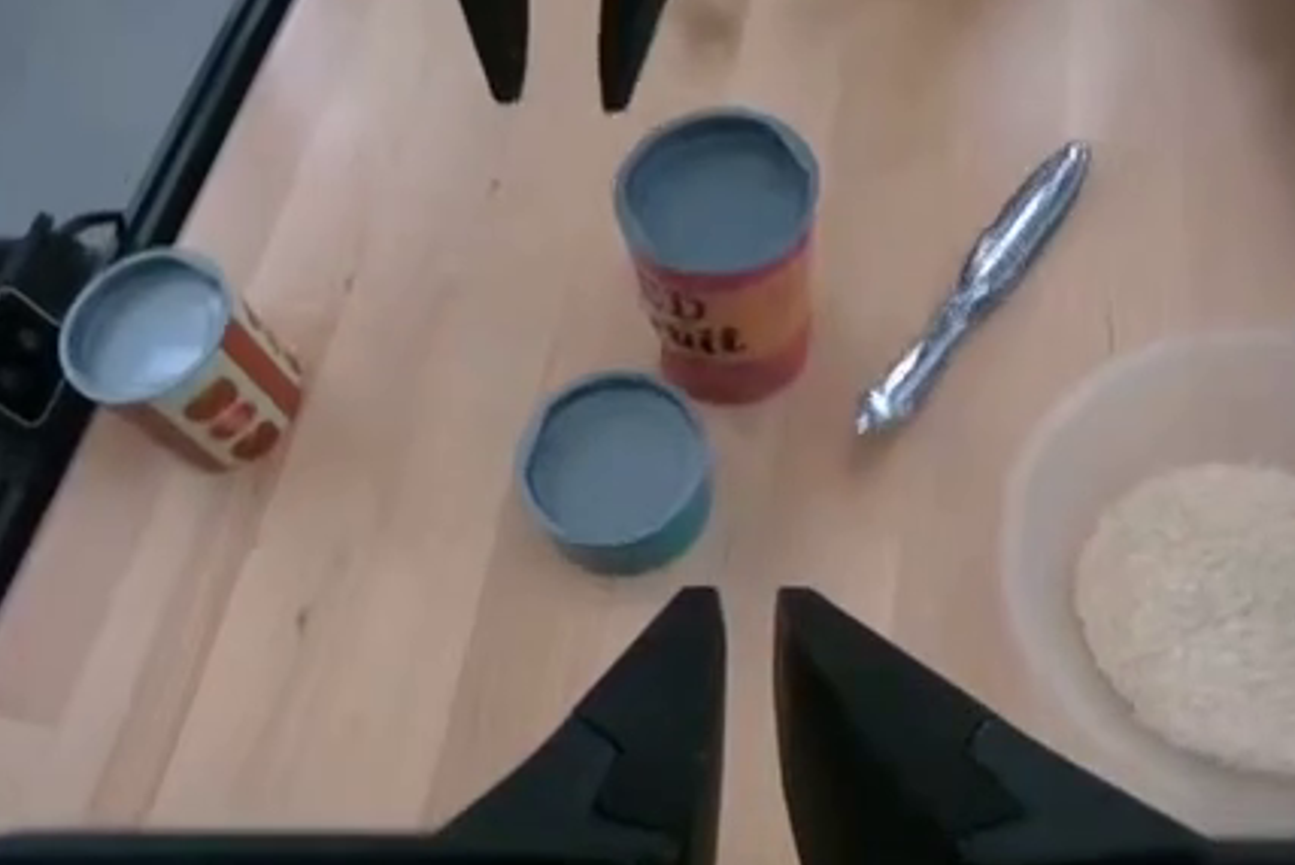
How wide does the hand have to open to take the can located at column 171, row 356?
58 mm.
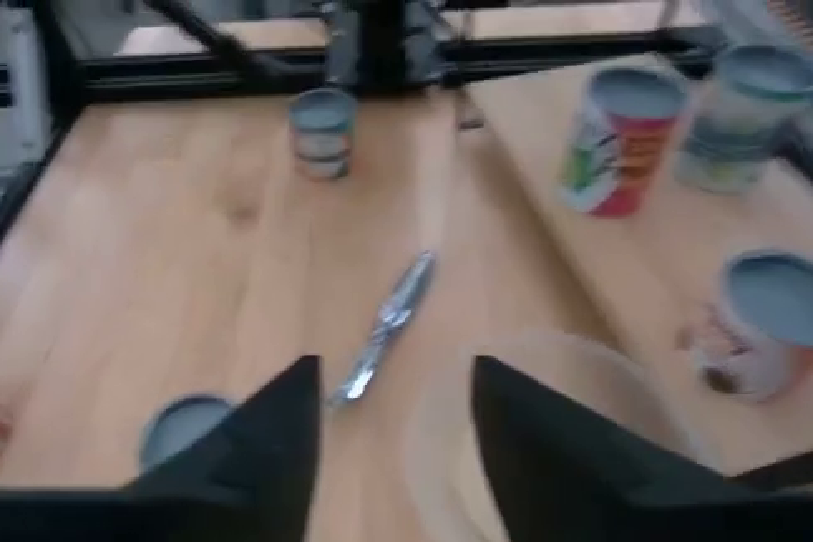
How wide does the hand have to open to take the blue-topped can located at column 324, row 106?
52 mm.
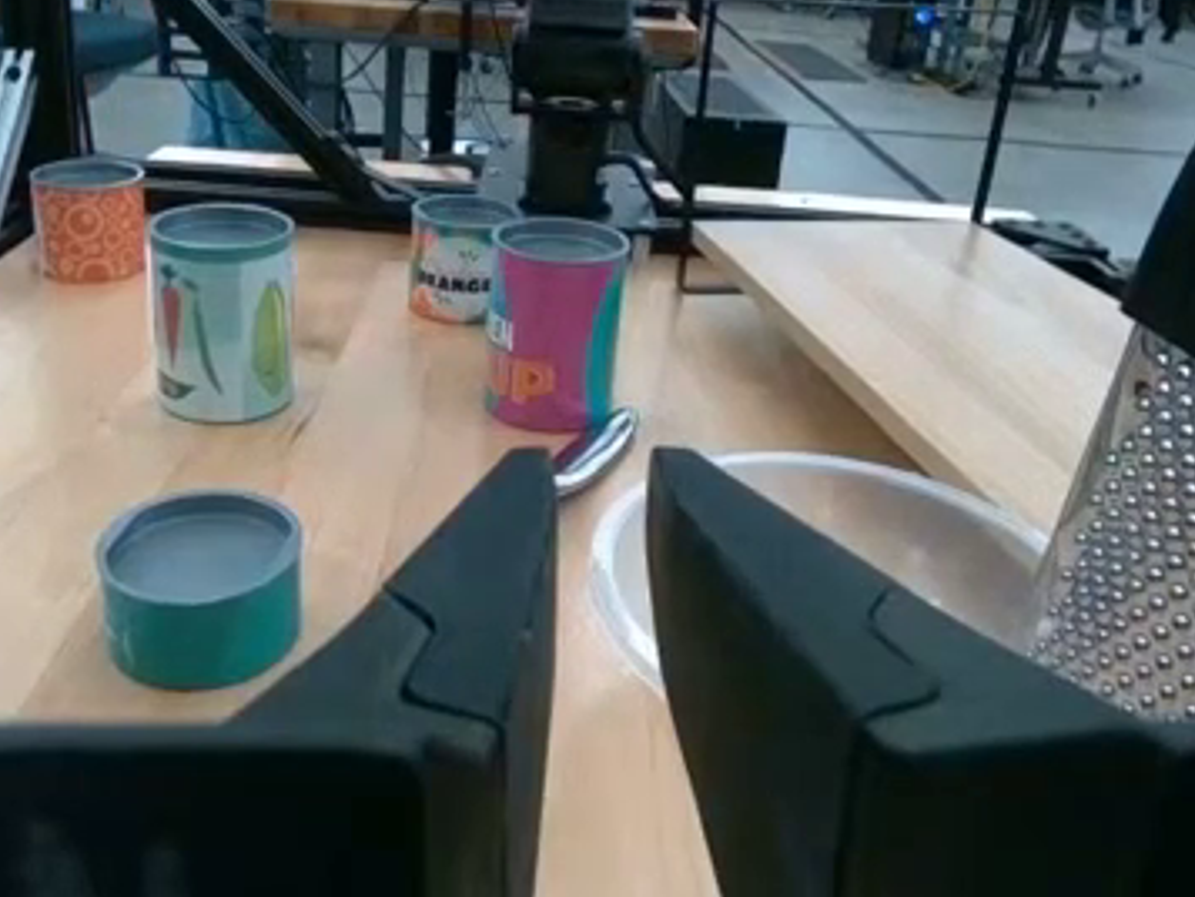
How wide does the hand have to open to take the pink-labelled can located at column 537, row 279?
59 mm.
